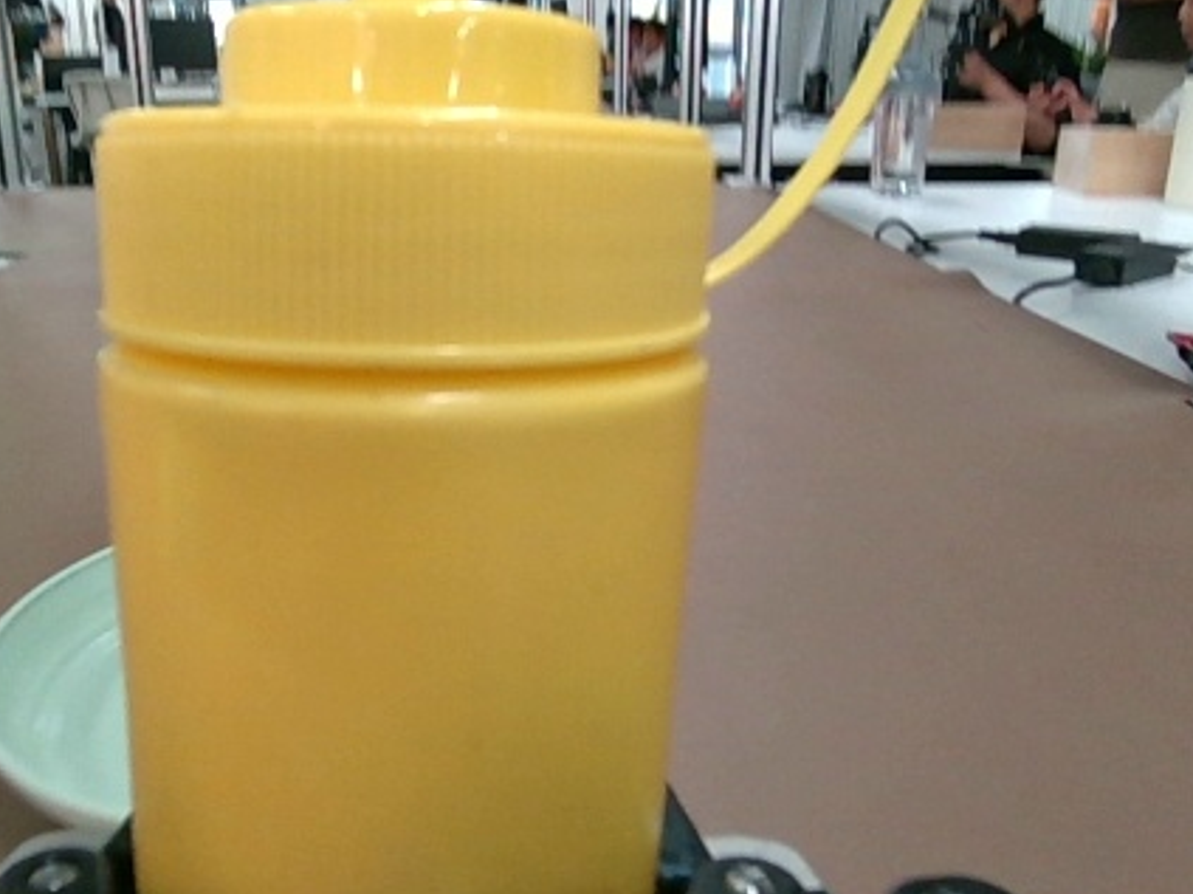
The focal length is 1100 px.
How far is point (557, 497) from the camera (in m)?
0.084
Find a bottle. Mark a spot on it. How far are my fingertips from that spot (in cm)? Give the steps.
Where the fingertips would meet: at (430, 780), depth ≈ 16.4 cm
Bottle: at (404, 277), depth ≈ 7.7 cm
Forward = object depth - fingertip depth = 7.7 - 16.4 = -8.7 cm
Right of the fingertips ≈ 0.4 cm
Down from the fingertips ≈ -6.7 cm
Distance = √(forward² + right² + down²) = √((-8.7)² + 0.4² + (-6.7)²) = 11.0 cm
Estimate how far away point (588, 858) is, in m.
0.097
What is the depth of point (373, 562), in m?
0.082
